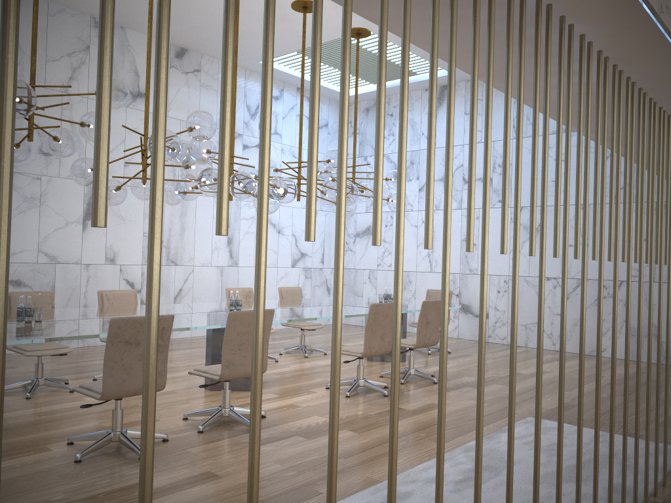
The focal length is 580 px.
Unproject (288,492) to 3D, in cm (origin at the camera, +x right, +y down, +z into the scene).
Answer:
(-29, 147, 356)

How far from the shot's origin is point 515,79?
11.0 ft

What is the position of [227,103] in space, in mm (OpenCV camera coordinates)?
(-202, -278, 1089)

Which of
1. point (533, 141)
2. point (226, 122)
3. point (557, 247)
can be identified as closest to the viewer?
point (226, 122)

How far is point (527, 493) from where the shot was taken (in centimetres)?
361

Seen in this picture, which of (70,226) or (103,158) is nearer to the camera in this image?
(103,158)

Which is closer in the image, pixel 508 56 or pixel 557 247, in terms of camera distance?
pixel 508 56

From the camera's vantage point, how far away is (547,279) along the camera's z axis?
33.1 feet

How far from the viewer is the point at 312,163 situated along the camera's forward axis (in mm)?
1267

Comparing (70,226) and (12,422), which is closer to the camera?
(12,422)

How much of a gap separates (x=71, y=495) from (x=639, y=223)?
3617 millimetres

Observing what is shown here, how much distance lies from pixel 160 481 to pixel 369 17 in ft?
9.81

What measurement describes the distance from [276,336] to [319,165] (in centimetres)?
371

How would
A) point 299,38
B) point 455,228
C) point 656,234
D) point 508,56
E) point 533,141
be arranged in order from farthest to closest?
point 455,228 > point 299,38 > point 656,234 > point 533,141 > point 508,56

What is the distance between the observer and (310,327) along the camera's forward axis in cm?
861

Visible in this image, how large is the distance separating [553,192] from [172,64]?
689cm

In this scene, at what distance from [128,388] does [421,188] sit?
8.73 meters

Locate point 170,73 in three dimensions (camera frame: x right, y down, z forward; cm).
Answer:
(-278, -300, 981)

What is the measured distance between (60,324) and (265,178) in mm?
4188

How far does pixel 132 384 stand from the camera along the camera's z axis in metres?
4.08

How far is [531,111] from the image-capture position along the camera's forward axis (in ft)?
34.1

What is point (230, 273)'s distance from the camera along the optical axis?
1083 cm

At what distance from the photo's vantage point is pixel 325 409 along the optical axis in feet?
18.3
